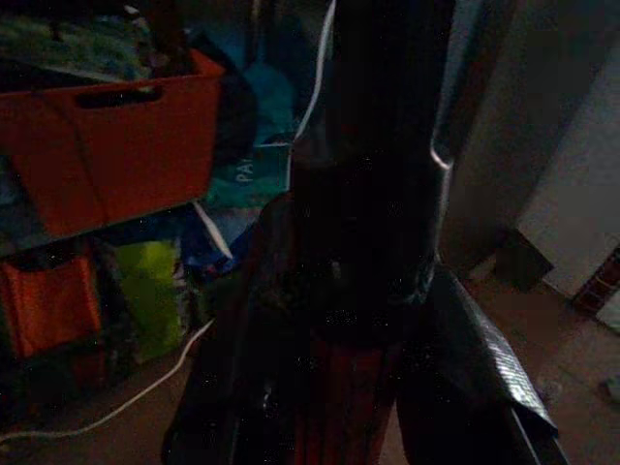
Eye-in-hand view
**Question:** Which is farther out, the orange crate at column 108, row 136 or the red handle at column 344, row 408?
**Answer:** The orange crate

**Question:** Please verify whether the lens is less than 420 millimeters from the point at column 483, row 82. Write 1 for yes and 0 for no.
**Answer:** 0

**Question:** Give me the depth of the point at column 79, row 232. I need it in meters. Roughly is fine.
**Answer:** Approximately 0.58 meters

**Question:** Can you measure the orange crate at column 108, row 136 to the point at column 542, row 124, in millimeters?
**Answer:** Approximately 919 millimeters

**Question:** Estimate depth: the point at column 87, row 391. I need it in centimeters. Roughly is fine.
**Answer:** Approximately 79 centimeters

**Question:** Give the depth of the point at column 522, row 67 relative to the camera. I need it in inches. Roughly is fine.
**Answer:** Approximately 28 inches

